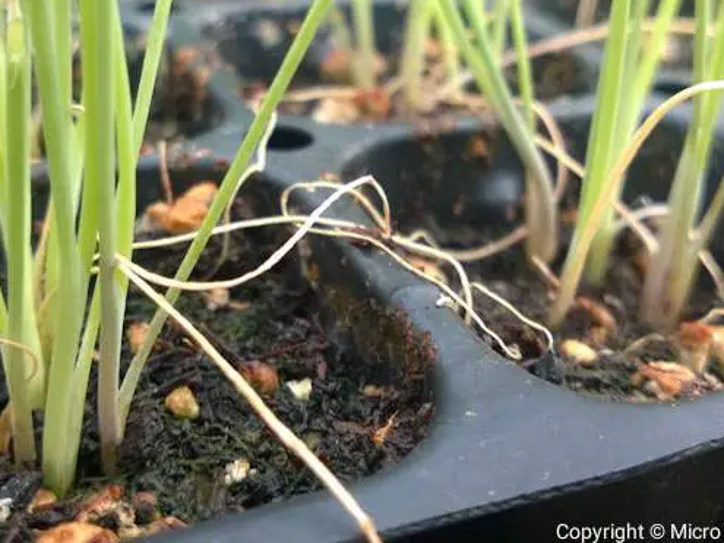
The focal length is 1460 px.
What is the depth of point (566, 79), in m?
0.133
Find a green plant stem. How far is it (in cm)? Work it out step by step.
Position in the image: (18, 237)
Edges: (13, 5), (22, 461)
Span in pixels = sqrt((22 - 13)^2 + (461 - 5)^2) = 456 px
Physical span: about 2.3 cm
Depth = focal length * physical span / span in pixels = 1460 * 2.3 / 456 = 7.4 cm
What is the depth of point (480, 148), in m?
0.113
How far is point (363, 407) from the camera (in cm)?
8.8
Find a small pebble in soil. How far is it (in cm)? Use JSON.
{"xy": [718, 351], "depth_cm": 9.7}
